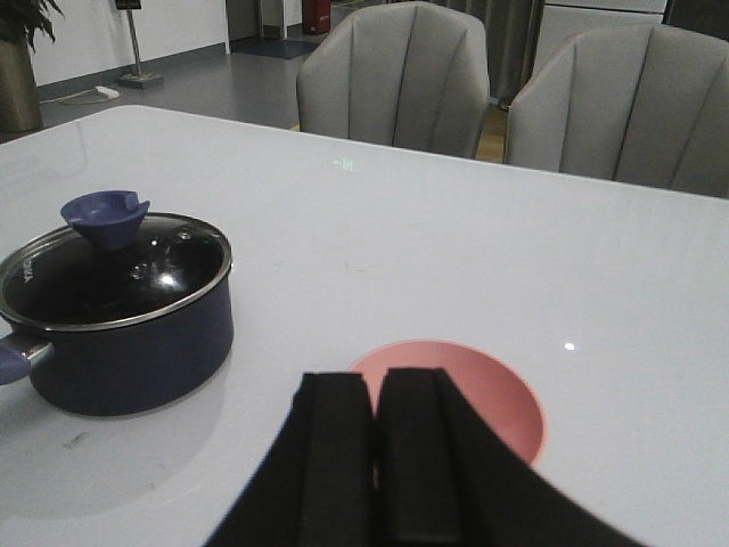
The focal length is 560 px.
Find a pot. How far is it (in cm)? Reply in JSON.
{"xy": [122, 339], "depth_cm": 37.4}
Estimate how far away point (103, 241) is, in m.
0.39
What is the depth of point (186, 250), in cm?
46.2
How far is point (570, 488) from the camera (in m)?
0.37
